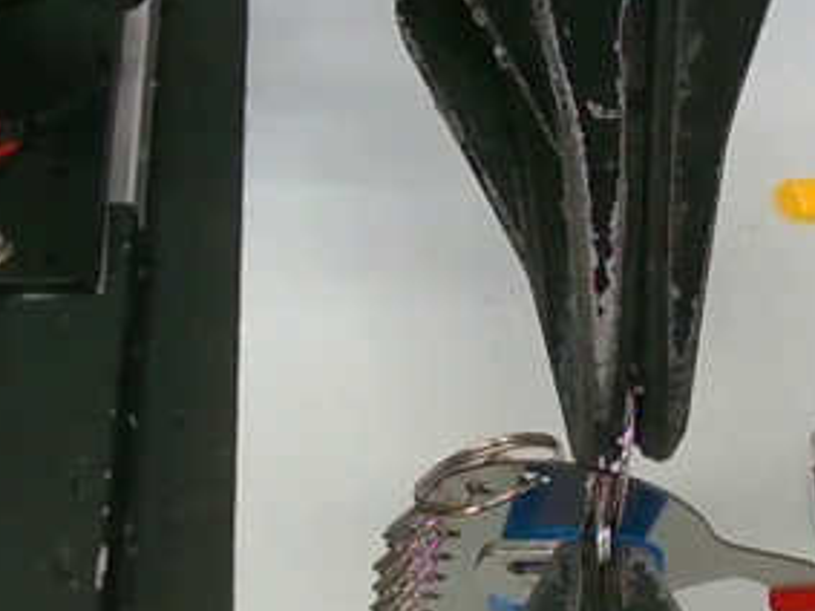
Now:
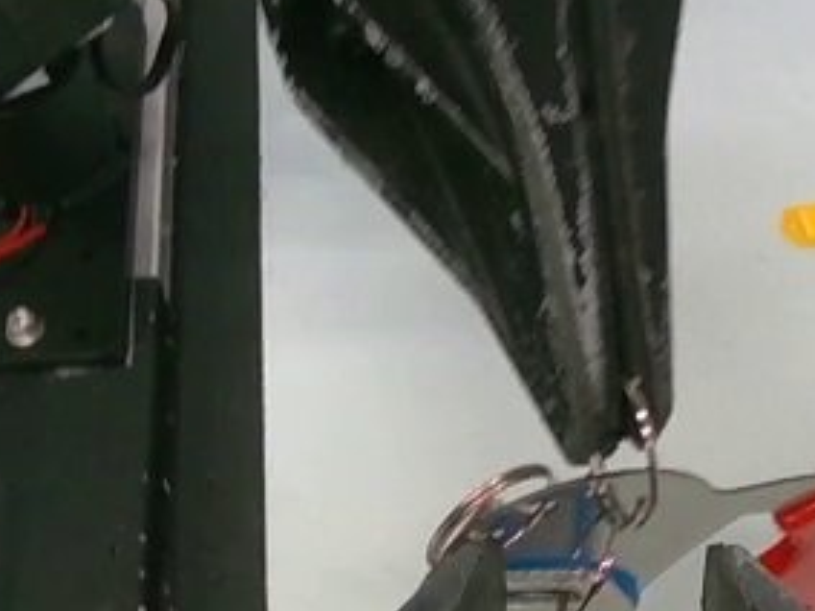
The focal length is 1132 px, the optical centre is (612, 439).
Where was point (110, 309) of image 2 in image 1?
[83, 235]
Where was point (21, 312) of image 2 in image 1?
out of view
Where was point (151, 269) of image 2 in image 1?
[126, 196]
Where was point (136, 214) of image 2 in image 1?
[114, 137]
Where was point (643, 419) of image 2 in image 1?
moved
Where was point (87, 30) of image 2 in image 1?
out of view
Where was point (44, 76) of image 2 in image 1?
out of view
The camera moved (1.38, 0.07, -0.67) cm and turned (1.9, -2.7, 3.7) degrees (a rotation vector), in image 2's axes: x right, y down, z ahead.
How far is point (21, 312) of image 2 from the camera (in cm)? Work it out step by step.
Same point in image 1: out of view, so can't triangulate
Estimated depth ≈ 43.2 cm
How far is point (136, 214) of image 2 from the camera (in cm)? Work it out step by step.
Same point in image 1: (114, 137)
Lens distortion: small
Corrected for the turn = (114, 137) rotated by (-1.9, 2.7, -3.7) degrees = (163, 212)
Parallax in x = 163 - 136 = 27 px
Pixels from centre = 163 - 612 = -449 px
Depth = (focal length × move right - pixels from centre × move ahead) / parallax = (1132 × 1.38 - (-449) × (-0.67)) / 27 = (1562.16 - 300.83) / 27 = 1261.33 / 27 = 46.7 cm
